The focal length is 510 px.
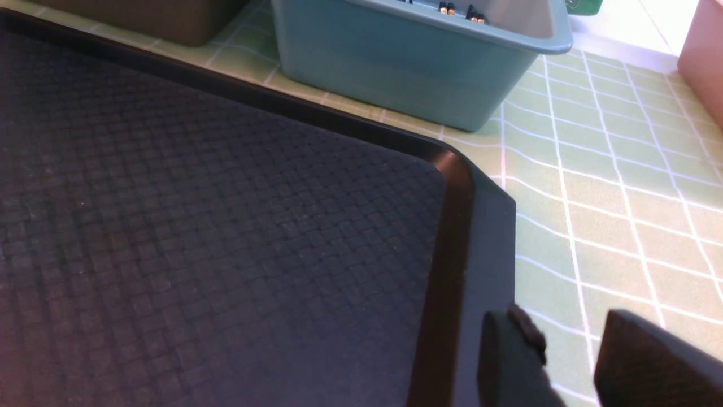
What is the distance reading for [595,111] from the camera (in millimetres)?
464

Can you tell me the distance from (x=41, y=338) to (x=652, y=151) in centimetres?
44.2

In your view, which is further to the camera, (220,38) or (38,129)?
(220,38)

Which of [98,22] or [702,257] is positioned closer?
[702,257]

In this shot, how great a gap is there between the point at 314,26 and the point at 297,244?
0.161 metres

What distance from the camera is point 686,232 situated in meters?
0.358

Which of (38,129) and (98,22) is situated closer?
(38,129)

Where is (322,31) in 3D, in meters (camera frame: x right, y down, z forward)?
(-0.034, -0.124, 0.353)

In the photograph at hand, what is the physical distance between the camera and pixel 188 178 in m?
0.301

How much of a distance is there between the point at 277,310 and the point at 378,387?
0.060 meters

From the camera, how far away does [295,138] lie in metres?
0.347

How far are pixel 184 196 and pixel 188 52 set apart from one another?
0.168m

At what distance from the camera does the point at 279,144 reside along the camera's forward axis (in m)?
0.339

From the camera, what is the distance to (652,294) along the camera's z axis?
30.7 cm

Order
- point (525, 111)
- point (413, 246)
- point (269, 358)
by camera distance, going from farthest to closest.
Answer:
1. point (525, 111)
2. point (413, 246)
3. point (269, 358)

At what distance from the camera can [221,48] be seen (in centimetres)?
41.8

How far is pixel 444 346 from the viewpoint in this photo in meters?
0.231

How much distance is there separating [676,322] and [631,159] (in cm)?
16.2

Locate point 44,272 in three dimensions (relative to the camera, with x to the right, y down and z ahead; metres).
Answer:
(-0.152, 0.028, 0.239)

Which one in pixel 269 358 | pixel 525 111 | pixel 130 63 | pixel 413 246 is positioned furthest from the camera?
pixel 525 111

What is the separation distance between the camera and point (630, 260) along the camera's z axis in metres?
0.326

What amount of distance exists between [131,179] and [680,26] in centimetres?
71.4

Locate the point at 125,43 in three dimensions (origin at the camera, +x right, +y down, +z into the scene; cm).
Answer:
(-17.7, -12.2, 37.1)
